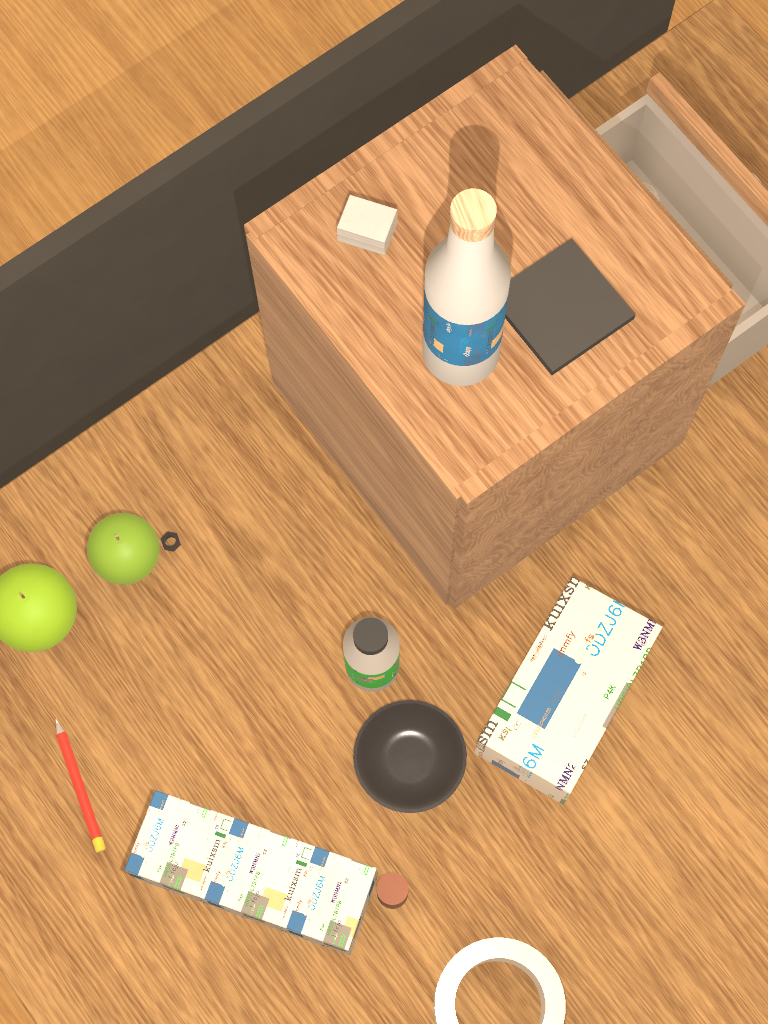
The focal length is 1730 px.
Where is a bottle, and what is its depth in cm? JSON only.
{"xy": [466, 294], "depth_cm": 118.7}
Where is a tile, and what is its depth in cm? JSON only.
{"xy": [564, 307], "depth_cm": 134.2}
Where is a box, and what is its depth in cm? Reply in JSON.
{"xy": [567, 690], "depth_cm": 151.1}
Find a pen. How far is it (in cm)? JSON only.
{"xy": [80, 789], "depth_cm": 154.5}
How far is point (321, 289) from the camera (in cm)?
135.8
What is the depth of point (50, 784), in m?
1.556
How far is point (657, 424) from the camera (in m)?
1.508
